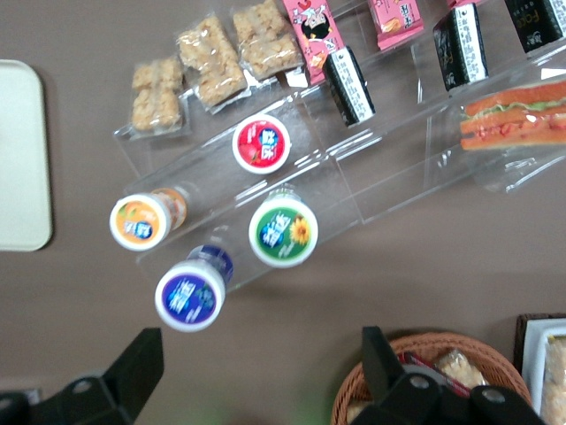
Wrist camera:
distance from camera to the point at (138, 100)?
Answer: Close to 43.7 centimetres.
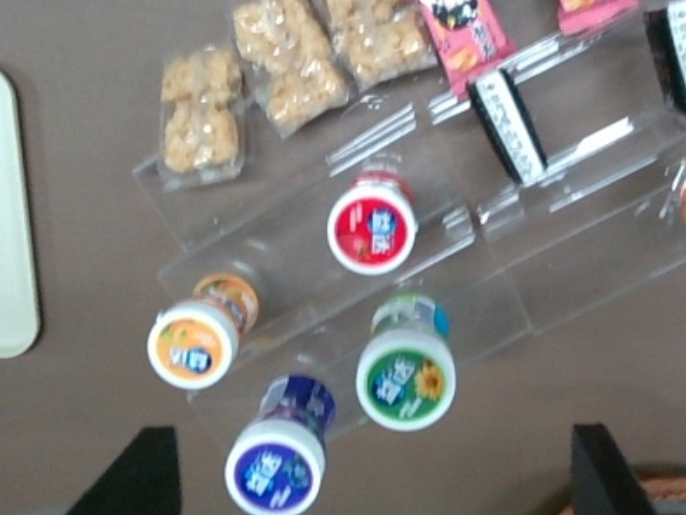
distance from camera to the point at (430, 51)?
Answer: Close to 49.2 centimetres.
